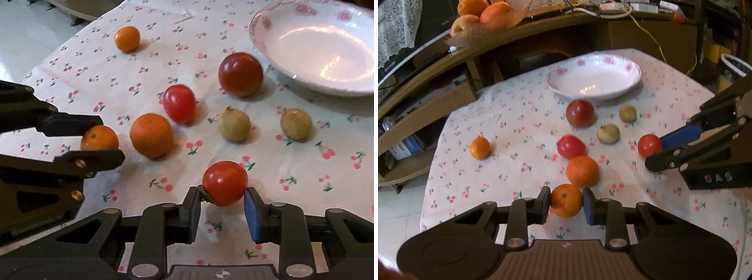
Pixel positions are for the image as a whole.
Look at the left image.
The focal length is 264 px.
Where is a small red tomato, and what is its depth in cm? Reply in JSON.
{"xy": [225, 187], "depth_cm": 13.9}
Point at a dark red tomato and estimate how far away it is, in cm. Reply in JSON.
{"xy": [241, 74], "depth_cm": 22.4}
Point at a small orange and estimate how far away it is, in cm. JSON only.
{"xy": [128, 38], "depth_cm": 28.7}
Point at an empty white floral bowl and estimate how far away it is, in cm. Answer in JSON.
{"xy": [330, 51], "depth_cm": 27.3}
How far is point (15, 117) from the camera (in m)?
0.13
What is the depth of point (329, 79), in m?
0.24
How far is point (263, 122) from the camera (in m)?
0.23
